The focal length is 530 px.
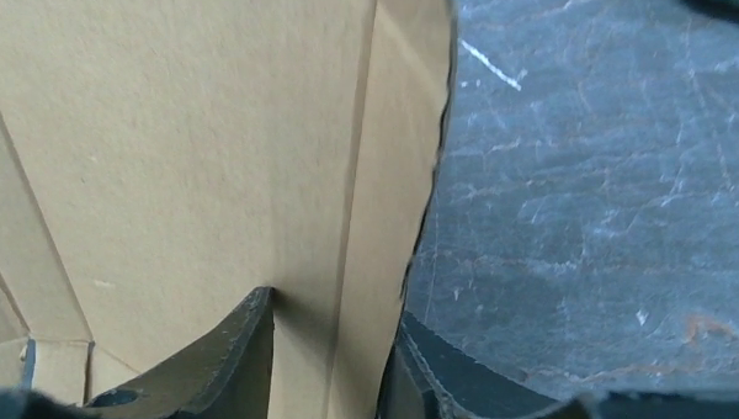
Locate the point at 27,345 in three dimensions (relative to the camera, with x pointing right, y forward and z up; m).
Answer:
(-0.165, 0.241, -0.066)

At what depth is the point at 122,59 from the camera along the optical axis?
0.421 feet

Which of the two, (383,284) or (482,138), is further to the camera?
(482,138)

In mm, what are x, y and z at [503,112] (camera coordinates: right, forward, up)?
(65, 270, 47)

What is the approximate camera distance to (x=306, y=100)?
0.108 meters

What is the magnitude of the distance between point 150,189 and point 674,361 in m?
0.199

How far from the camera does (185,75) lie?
0.398 feet

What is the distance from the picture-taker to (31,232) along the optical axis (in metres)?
0.202

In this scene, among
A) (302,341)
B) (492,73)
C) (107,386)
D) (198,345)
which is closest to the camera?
(198,345)

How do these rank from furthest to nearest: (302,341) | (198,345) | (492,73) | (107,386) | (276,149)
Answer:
(492,73)
(107,386)
(302,341)
(276,149)
(198,345)

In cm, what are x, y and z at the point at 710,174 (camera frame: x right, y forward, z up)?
(14.3, 23.6, 1.4)

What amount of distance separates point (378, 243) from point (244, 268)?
0.172 ft

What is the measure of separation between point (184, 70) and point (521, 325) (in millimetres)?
169

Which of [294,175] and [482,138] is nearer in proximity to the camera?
[294,175]

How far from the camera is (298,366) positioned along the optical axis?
158 mm

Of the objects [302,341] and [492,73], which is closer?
[302,341]

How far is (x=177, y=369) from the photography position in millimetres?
84

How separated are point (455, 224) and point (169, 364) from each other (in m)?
0.180

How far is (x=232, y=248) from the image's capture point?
0.146m

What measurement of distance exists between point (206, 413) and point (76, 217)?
147 millimetres

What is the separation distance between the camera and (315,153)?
113mm

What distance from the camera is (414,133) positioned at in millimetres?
94

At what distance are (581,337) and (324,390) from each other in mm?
116
